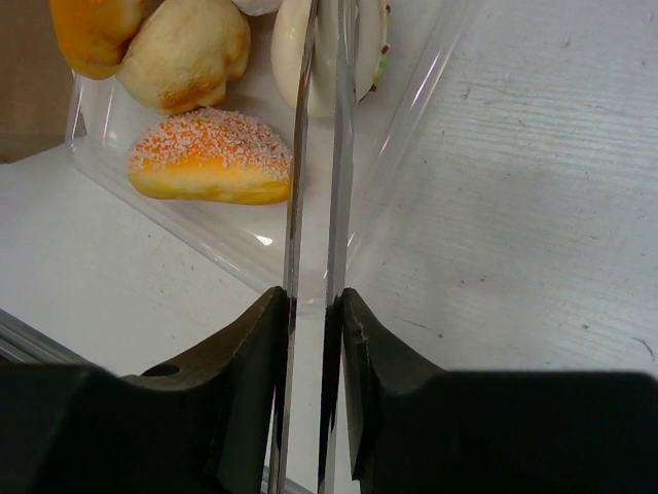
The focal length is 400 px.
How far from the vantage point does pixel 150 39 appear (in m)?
0.19

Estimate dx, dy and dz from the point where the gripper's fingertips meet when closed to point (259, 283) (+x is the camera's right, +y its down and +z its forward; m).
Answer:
(-0.042, 0.005, 0.130)

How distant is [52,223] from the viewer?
366 millimetres

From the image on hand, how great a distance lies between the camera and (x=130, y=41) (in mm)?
192

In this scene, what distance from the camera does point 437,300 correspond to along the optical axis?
0.749ft

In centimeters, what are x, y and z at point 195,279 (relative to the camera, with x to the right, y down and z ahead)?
(-10.1, 2.0, 30.4)

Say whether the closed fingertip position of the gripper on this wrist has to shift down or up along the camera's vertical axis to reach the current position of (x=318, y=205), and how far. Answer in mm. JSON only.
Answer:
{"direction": "up", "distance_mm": 46}

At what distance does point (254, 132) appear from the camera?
21.9 centimetres

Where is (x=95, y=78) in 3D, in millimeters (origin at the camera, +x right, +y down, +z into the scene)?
(-130, -97, 221)

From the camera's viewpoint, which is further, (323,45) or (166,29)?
(166,29)

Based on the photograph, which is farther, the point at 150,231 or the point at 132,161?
the point at 150,231

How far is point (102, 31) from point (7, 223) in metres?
0.32

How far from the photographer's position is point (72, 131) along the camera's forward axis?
12.73 inches

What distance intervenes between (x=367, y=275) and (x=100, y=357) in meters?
0.28

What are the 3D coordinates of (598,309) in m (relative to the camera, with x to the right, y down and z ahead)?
(0.132, 0.027, 0.195)

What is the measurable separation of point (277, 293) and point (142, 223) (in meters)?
0.22

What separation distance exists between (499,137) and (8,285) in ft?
1.58

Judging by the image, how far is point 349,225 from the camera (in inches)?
9.55

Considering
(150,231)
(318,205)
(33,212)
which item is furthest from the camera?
(33,212)

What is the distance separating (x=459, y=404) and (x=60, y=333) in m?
0.46

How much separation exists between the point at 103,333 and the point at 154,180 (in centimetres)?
21.4

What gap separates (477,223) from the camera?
0.694 feet

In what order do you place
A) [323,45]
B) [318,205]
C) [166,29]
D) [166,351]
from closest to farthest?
[323,45]
[166,29]
[318,205]
[166,351]

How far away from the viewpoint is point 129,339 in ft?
1.15

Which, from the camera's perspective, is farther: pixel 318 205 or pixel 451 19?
pixel 318 205

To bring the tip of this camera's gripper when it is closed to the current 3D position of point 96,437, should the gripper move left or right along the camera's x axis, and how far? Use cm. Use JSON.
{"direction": "left", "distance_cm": 1.7}

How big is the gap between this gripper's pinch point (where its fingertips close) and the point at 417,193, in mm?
103
